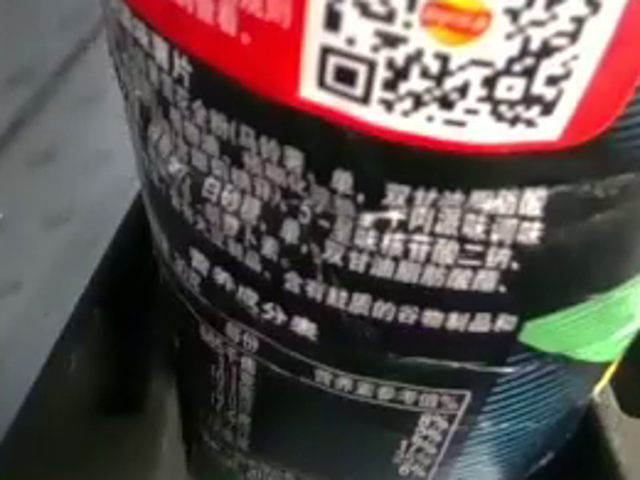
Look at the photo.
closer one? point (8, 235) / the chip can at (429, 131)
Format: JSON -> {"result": "chip can at (429, 131)"}
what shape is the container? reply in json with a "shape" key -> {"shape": "cylinder"}
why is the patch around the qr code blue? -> it's red, not blue
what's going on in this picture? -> it's a blurry close-up of a dark snack container with chinese text, a nutrition table and a qr code on a red patch.
